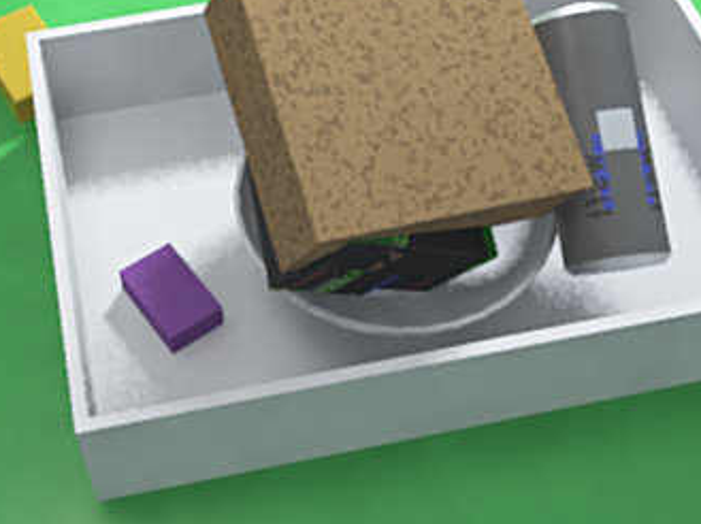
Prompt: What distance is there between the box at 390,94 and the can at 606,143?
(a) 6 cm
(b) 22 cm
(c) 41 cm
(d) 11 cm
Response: d

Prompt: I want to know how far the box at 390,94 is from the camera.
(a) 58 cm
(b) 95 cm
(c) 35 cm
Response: a

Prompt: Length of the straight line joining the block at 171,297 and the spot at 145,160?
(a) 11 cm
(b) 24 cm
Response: a

